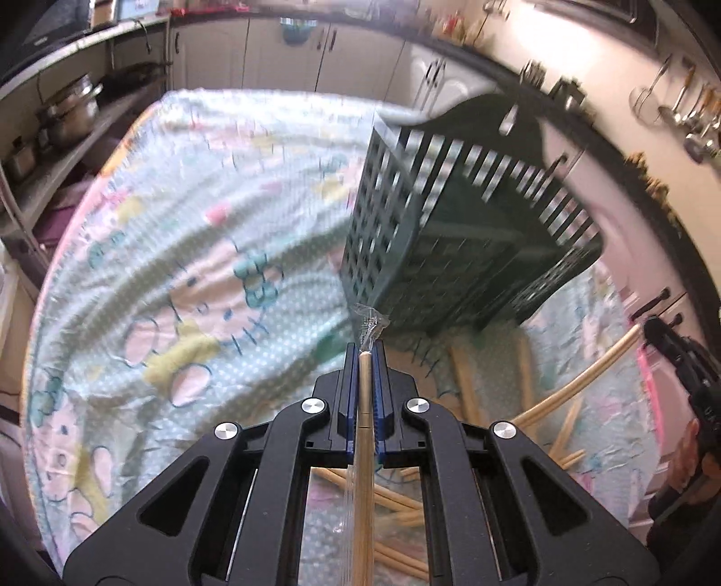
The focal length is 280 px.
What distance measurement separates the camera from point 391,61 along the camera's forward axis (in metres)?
1.15

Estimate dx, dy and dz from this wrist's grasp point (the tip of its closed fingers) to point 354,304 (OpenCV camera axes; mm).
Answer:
(-3, -23, 57)

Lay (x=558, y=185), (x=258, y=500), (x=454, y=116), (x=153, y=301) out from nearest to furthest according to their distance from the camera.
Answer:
(x=258, y=500)
(x=454, y=116)
(x=153, y=301)
(x=558, y=185)

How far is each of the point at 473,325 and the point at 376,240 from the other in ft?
0.39

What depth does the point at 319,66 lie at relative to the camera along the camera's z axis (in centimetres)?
111.4

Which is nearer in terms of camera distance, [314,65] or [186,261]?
[186,261]

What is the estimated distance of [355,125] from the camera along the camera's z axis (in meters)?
0.37

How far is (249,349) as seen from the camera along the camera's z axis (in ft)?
0.53

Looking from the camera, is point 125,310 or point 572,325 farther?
point 572,325

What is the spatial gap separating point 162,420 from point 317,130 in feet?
1.19

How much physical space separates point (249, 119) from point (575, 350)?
0.50 m

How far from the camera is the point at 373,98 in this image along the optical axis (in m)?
1.35

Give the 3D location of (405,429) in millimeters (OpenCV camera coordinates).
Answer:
(13, 41, 73)

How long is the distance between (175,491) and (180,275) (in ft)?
0.54

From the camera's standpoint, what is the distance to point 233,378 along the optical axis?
0.483ft

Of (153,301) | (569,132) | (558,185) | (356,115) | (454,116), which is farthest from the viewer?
(569,132)

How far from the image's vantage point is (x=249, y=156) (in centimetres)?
26.8

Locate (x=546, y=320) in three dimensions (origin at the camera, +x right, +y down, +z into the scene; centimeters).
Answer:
(19.7, 3.5, 24.4)

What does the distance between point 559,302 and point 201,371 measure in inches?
13.98

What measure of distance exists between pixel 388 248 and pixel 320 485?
13.7 cm

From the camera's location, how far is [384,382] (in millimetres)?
96

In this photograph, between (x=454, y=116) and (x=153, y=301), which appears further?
(x=153, y=301)

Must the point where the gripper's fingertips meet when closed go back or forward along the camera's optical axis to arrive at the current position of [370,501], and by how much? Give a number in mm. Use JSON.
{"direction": "back", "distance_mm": 42}

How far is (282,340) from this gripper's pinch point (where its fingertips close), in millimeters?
64

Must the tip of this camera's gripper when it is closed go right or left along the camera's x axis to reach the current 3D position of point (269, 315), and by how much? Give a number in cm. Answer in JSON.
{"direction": "left", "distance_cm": 6.0}

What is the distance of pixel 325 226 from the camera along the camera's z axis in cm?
23.1

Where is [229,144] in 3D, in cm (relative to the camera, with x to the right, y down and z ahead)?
(-15.6, -17.1, 27.5)
